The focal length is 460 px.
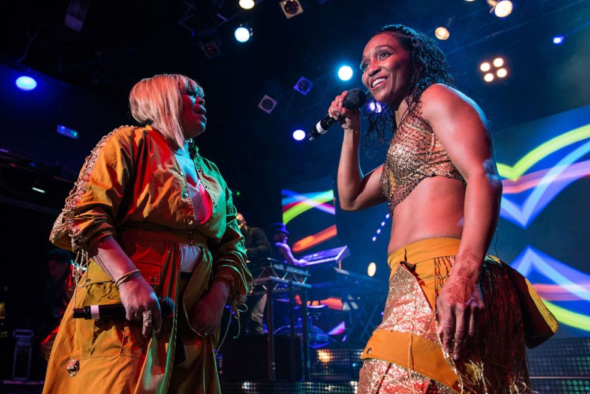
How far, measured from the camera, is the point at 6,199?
24.5 ft

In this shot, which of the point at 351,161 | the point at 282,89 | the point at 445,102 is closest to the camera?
the point at 445,102

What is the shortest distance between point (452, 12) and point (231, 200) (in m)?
5.92

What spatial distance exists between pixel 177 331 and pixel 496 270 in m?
1.13

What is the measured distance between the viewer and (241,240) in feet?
7.21

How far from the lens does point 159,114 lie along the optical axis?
2009 millimetres

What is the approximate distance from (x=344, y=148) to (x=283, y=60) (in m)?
6.29

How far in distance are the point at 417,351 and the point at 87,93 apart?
863 cm

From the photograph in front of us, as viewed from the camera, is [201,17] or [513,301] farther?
[201,17]

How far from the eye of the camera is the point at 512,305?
127cm

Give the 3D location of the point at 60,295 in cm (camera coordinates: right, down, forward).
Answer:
(-363, 151, 704)

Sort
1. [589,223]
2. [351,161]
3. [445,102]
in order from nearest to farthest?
[445,102] < [351,161] < [589,223]

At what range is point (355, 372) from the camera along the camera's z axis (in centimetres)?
527

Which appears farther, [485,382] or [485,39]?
[485,39]

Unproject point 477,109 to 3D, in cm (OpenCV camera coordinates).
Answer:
(57, -27, 142)

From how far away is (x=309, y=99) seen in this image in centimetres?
874

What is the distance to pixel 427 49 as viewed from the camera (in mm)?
1806

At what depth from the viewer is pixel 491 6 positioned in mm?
6541

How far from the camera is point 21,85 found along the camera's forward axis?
750cm

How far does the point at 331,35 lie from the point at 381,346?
674cm

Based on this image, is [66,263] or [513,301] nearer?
[513,301]

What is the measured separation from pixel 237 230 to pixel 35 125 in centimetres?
695

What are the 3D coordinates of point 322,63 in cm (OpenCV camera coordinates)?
(48, -229, 783)
